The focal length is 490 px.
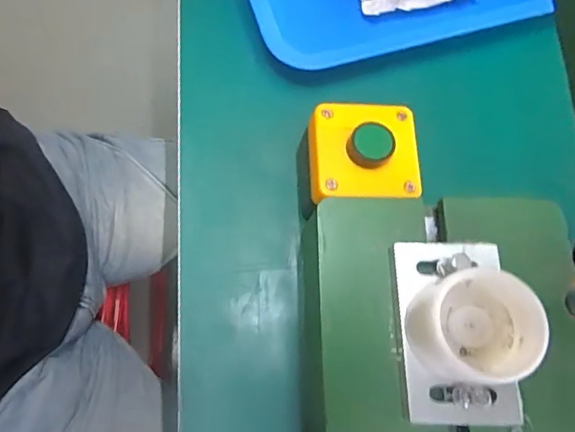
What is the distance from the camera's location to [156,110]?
97.2 centimetres

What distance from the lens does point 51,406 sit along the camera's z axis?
42.2 cm

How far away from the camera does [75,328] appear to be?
0.469 meters

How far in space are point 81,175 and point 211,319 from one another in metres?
0.263

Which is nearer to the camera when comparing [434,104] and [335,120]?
[335,120]

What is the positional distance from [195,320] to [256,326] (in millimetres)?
44

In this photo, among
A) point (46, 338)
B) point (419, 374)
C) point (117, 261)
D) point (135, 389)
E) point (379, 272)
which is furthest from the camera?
point (117, 261)

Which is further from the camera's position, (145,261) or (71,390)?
(145,261)

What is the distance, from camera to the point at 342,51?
0.388 m

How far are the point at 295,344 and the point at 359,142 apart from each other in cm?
14.7

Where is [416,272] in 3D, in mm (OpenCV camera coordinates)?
(73, 33, 303)

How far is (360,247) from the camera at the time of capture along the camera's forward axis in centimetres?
32.4

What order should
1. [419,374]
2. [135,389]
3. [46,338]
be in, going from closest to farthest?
1. [419,374]
2. [46,338]
3. [135,389]

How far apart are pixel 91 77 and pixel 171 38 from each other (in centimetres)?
18.1

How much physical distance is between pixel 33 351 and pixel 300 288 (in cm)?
24.6

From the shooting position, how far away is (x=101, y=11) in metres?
0.943

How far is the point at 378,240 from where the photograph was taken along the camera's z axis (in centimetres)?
32.3

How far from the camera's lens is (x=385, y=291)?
12.63 inches

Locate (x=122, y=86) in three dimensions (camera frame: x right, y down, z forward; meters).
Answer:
(-0.335, -0.263, 0.962)

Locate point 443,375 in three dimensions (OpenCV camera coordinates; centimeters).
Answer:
(8.3, 8.7, 28.4)

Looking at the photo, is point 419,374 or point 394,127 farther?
point 394,127

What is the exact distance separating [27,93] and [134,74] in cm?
21.8

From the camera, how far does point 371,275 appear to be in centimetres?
32.2
